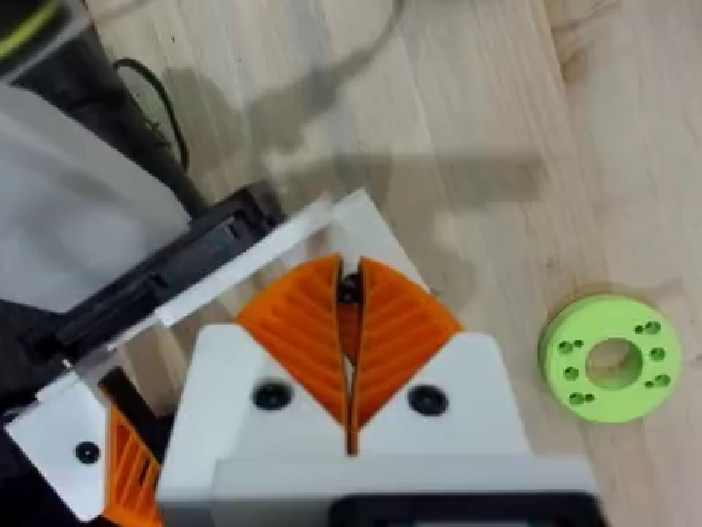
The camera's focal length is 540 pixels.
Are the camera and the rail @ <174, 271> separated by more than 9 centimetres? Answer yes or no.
yes

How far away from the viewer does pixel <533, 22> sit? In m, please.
I'd estimate 0.342 metres.

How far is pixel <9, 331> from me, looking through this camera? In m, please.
1.395 metres, roughly.

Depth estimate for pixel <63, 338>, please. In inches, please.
Estimated at 7.2 inches.

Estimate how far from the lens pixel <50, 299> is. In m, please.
0.163 metres, roughly.

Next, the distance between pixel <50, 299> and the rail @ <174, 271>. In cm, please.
I get 3.8 centimetres.

